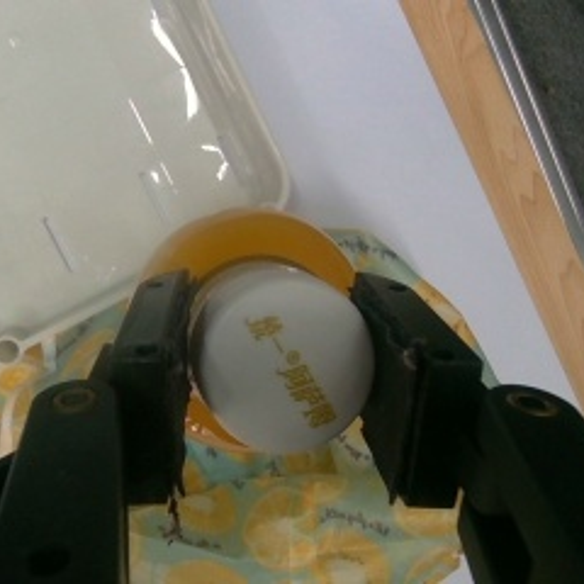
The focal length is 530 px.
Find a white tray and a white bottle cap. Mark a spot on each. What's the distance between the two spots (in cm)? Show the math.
White tray: at (45, 127), depth ≈ 30.8 cm
White bottle cap: at (281, 346), depth ≈ 8.6 cm
Offset in the image plane ≈ 15.2 cm
Depth offset = 30.8 − 8.6 = 22.2 cm
Distance = √(offset in the image plane² + depth offset²) = √(15.2² + 22.2²) = 26.9 cm
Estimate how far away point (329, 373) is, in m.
0.087
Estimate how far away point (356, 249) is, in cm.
28.5
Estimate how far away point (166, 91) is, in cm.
32.4
